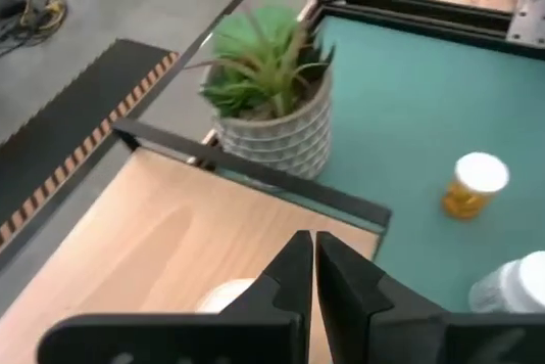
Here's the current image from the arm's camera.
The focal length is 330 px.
Needed: the hand-frame displacement taking the fingertips to the white bottle at 540,284. Use inches. right 6.6 inches, down 3.3 inches, forward 3.7 inches
Would lining up on the white cap at 481,170 mean heading right? yes
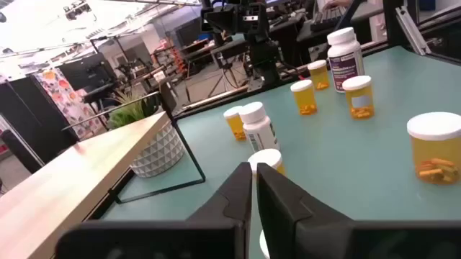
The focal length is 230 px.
Would lining up on the white cap at 433,126 mean heading right? yes
